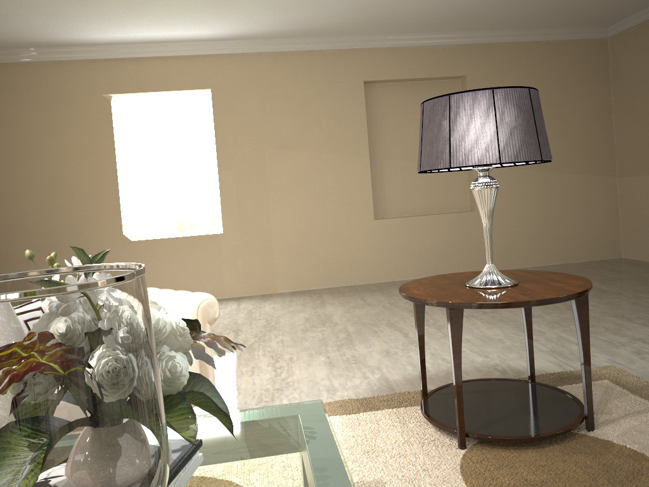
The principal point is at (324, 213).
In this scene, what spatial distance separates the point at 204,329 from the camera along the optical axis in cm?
207

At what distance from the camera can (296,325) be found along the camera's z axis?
153 inches

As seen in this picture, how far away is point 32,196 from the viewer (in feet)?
16.4

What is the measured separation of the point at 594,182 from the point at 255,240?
3.48 m

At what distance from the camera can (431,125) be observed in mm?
1953

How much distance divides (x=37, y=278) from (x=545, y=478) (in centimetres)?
152

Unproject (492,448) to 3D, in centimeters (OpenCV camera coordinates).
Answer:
(55, 77, 183)

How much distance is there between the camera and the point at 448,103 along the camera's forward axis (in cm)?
189

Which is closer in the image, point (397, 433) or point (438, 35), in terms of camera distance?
point (397, 433)

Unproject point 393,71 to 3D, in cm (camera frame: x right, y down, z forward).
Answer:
(67, -137, 541)

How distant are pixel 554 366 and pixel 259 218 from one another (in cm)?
321

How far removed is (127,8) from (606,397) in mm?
3923

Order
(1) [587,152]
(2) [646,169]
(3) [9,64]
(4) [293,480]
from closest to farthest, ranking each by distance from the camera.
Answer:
(3) [9,64] → (2) [646,169] → (1) [587,152] → (4) [293,480]

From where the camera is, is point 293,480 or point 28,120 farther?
point 293,480

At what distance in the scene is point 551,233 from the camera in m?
5.67

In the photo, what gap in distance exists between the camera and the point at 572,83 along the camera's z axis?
567 centimetres

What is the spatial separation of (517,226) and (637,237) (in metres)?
1.16

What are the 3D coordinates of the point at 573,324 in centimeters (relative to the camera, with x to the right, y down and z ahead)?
(148, 66, 334)

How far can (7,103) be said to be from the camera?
4944 millimetres

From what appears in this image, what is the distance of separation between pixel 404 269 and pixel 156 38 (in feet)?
10.2

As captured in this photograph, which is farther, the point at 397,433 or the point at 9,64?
the point at 9,64

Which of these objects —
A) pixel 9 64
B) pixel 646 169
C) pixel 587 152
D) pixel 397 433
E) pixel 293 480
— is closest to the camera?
pixel 397 433

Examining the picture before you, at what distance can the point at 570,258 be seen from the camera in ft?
18.7
